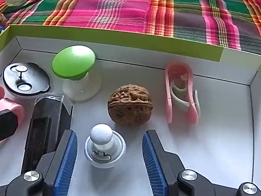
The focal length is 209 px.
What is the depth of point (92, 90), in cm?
16.7
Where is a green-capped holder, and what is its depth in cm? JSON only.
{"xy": [74, 63], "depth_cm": 14.9}
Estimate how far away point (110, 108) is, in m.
0.14
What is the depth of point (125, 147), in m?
0.12
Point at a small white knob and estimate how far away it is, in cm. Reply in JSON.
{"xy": [103, 141], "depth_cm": 11.1}
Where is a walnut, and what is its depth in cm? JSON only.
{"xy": [130, 105], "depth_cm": 12.9}
